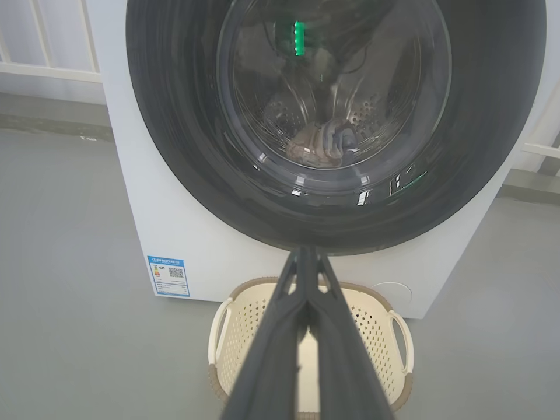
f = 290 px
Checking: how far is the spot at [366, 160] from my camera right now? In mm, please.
It's roughly 420 millimeters from the lens.
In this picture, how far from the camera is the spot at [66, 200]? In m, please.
Its depth is about 0.939 meters.
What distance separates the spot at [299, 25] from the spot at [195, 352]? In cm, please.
roughly 56.2 centimeters
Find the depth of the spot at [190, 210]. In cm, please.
Somewhere near 49.9 centimeters.
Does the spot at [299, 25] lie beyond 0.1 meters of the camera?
yes
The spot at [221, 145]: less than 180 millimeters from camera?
no
